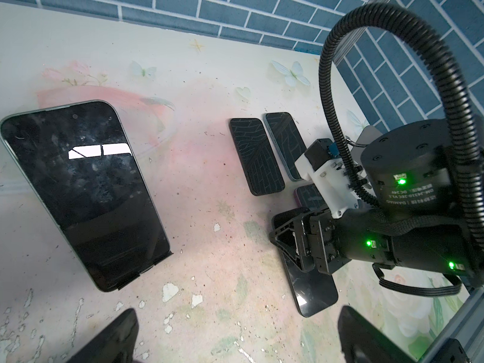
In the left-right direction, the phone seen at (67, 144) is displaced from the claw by 0.122 metres left.
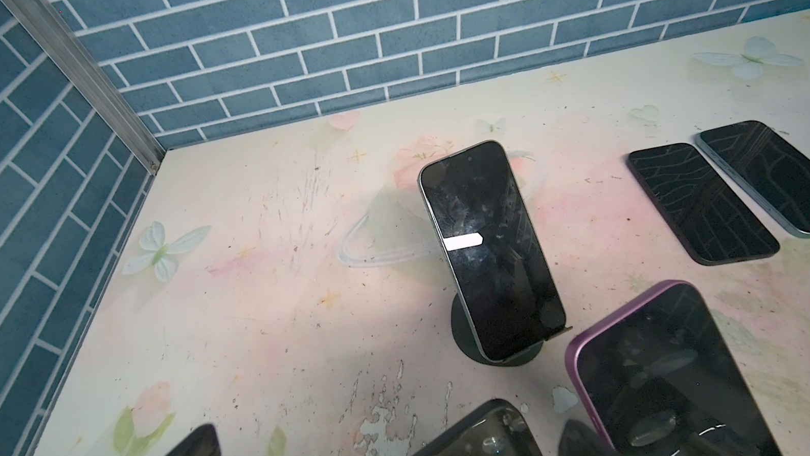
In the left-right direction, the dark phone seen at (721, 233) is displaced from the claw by 0.330 metres right.
